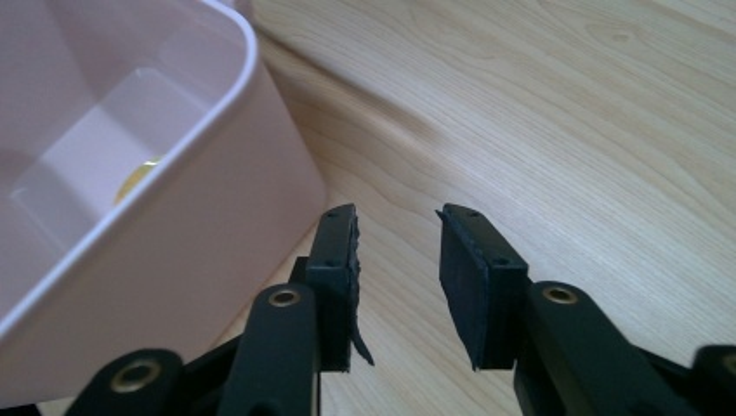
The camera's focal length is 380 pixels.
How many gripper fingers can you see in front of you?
You can see two gripper fingers.
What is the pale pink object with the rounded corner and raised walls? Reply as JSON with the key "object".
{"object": "plastic bin"}
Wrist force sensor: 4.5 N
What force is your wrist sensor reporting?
Your wrist sensor is reporting 4.5 N.
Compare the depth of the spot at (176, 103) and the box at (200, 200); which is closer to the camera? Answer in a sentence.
I'd say the box at (200, 200).
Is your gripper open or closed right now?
Your gripper is open.
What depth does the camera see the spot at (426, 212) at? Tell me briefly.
Looks like 8.9 inches.
